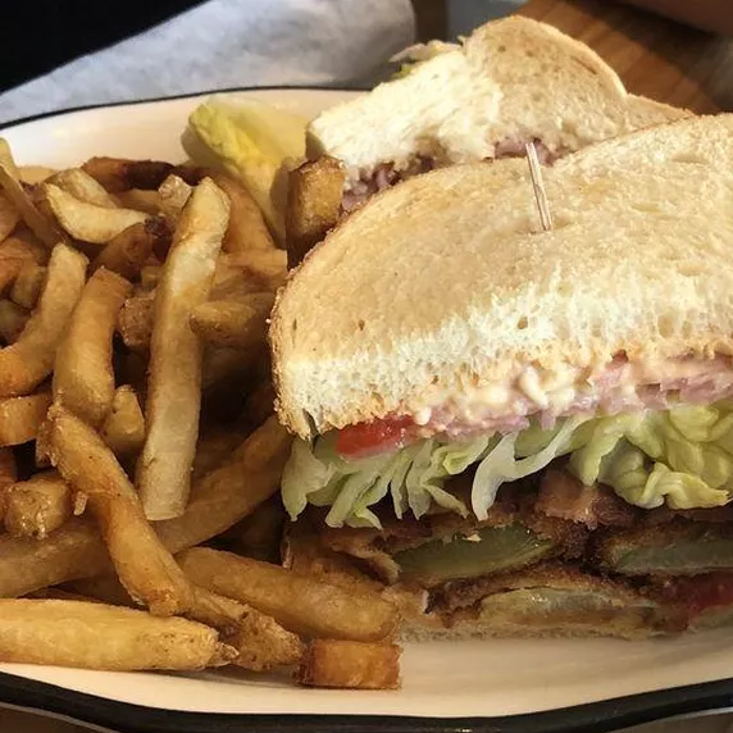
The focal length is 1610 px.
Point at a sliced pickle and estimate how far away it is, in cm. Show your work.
Pixel: (565, 609)
Opposite edges: (481, 605), (656, 608)
Size in pixels = √((656 − 481)² + (608 − 605)²) = 175 px
Real size ≈ 3.6 cm
Depth = focal length × real size / size in pixels = 1610 × 3.6 / 175 = 33.1 cm
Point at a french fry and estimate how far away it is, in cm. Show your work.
Pixel: (178, 354)
Opposite edges: (158, 518), (204, 180)
Size in pixels = √((204 − 158)² + (518 − 180)²) = 341 px
Real size ≈ 6.8 cm
Depth = focal length × real size / size in pixels = 1610 × 6.8 / 341 = 32.1 cm
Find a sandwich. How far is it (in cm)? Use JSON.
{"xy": [593, 381], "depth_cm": 31.2}
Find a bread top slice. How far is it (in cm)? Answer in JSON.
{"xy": [578, 278], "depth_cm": 31.4}
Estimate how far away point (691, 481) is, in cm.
31.8
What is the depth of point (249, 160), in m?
0.40
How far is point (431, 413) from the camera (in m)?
0.31
